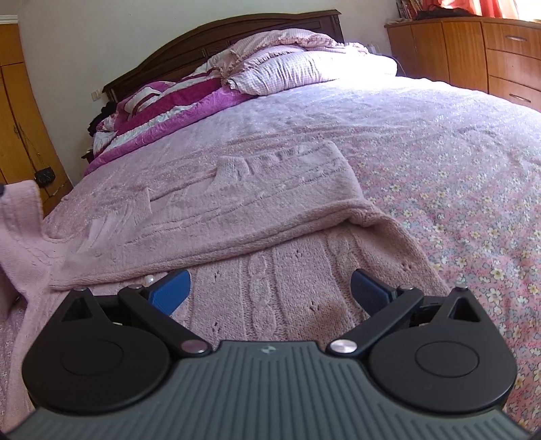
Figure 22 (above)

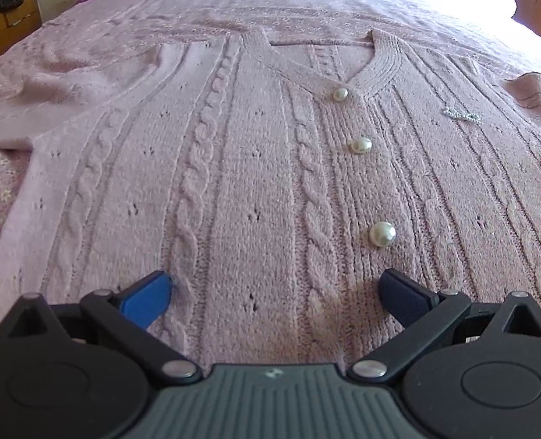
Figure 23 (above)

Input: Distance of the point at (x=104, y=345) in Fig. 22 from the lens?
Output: approx. 4.9 cm
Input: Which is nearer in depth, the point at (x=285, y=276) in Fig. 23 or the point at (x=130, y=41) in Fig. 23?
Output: the point at (x=285, y=276) in Fig. 23
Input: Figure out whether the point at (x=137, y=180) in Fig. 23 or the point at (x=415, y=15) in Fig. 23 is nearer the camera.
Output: the point at (x=137, y=180) in Fig. 23
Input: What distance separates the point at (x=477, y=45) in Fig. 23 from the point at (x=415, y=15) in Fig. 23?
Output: approx. 17.3 cm
